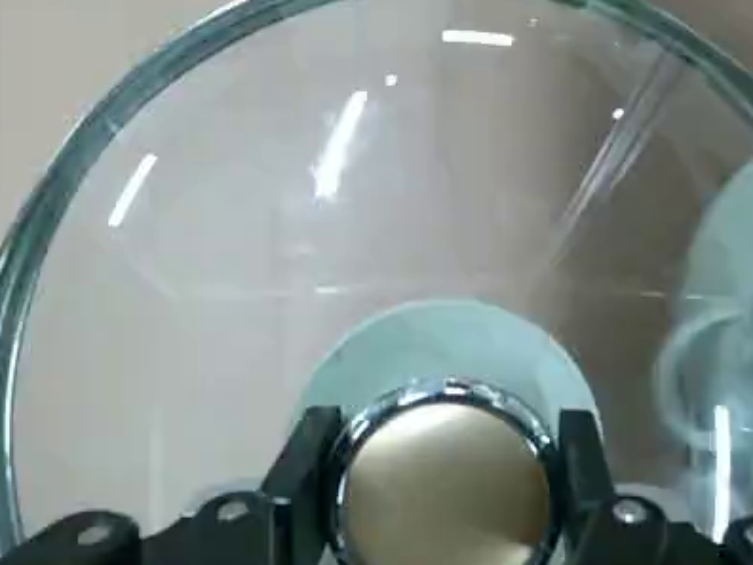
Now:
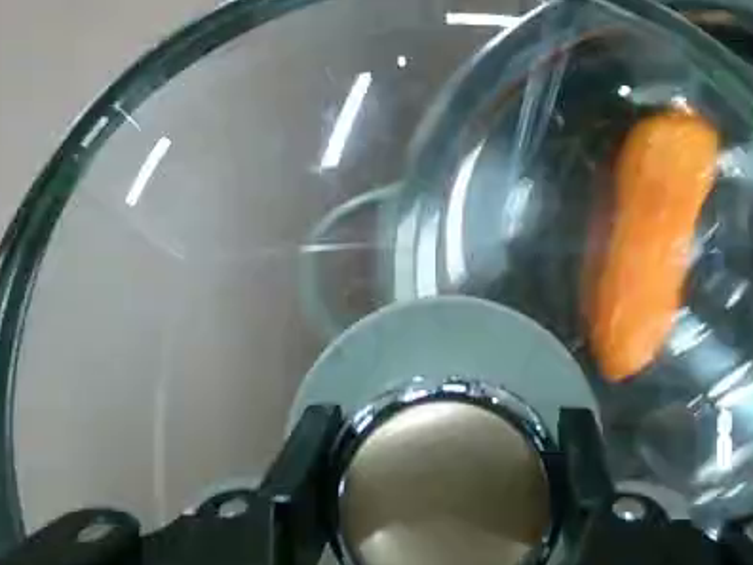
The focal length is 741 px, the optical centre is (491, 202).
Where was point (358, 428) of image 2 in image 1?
moved
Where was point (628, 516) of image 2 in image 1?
on the gripper
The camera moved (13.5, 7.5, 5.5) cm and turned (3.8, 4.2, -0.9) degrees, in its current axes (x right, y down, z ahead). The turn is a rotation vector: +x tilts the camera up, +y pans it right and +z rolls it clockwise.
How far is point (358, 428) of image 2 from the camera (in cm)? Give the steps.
Same point in image 1: it moved, so can't triangulate
Depth by eye ≈ 13.1 cm
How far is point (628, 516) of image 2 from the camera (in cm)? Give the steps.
Same point in image 1: it moves with the camera, so can't triangulate
Depth by eye ≈ 10.4 cm
